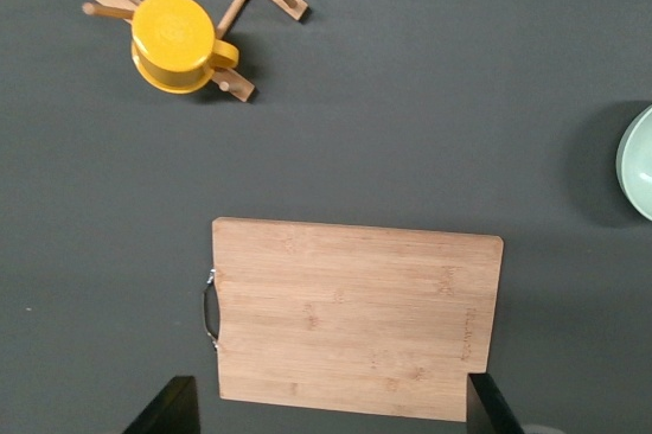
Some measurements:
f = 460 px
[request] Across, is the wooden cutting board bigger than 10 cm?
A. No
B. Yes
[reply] B
